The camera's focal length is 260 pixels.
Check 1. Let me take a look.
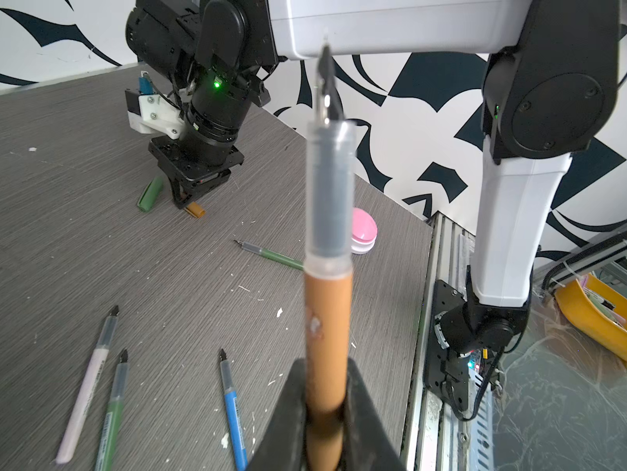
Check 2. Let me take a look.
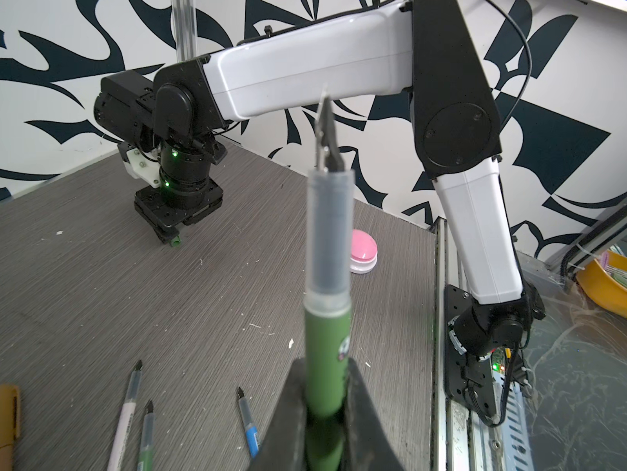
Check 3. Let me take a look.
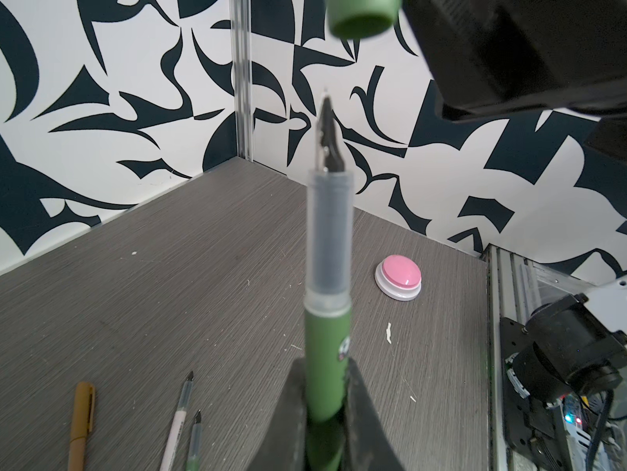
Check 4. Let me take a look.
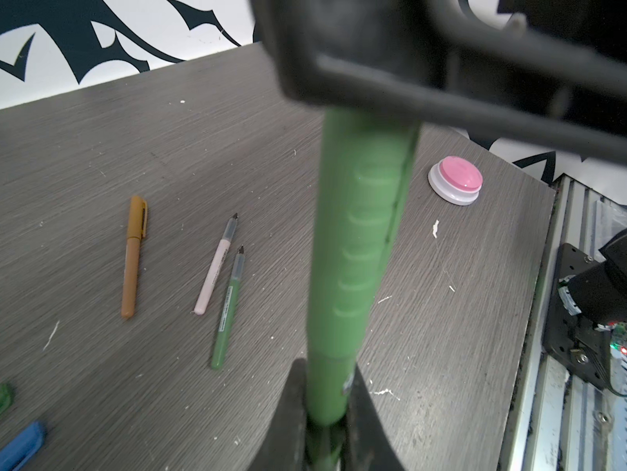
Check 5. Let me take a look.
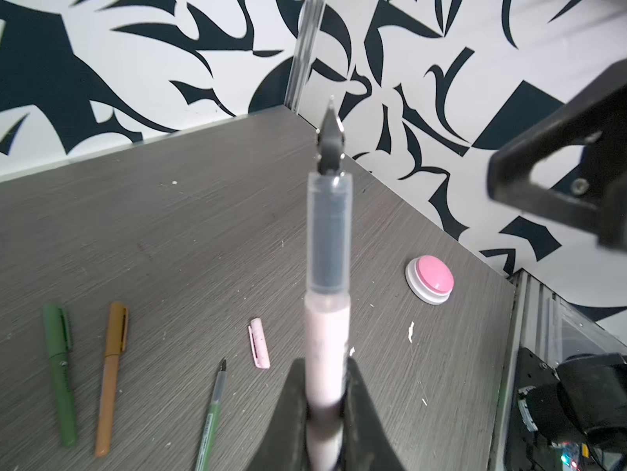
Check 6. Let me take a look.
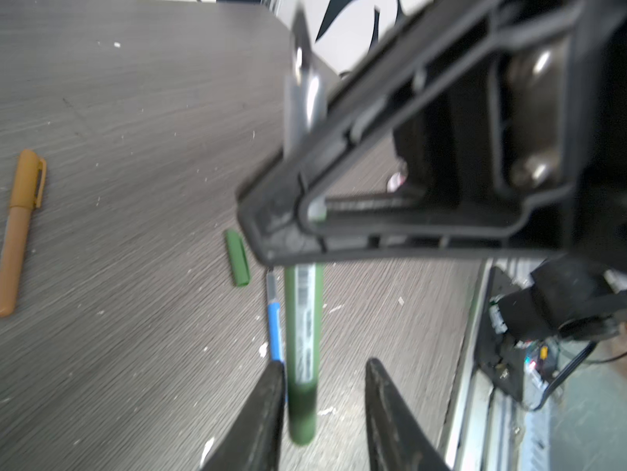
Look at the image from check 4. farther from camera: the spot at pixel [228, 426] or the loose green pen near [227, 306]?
loose green pen near [227, 306]
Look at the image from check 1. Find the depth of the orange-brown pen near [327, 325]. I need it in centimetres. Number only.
6.2
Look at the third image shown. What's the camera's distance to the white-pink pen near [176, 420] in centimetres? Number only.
30.8
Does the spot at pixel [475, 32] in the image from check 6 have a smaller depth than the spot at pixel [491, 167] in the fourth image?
Yep
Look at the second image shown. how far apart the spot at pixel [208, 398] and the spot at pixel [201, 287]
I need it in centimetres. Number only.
14.5
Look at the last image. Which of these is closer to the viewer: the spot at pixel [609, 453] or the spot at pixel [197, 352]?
spot at pixel [197, 352]
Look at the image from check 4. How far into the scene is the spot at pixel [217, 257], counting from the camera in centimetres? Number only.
29.9
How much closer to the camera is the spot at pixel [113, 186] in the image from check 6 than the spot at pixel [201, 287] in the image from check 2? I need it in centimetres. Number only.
14.1
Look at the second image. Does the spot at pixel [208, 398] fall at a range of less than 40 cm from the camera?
Yep
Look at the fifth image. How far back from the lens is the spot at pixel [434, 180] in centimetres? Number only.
63.2
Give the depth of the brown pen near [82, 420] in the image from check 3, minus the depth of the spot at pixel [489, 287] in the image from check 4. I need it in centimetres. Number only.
-5.3
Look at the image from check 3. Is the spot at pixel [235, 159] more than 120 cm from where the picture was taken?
Nope
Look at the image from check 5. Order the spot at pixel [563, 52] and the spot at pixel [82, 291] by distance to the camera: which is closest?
spot at pixel [82, 291]
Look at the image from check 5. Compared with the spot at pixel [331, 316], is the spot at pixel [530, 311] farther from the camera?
Yep
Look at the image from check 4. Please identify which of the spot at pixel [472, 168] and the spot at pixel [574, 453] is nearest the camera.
spot at pixel [574, 453]
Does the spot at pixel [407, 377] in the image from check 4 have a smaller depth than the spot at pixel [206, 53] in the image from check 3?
Yep
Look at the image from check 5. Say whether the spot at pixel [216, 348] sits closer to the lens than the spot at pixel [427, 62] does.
Yep
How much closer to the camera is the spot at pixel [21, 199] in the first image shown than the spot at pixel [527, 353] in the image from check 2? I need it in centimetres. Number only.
12.6
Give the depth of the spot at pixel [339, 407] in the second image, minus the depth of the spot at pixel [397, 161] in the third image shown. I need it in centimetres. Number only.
-55.6
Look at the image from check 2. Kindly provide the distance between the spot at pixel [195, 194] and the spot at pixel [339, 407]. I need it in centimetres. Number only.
34.5
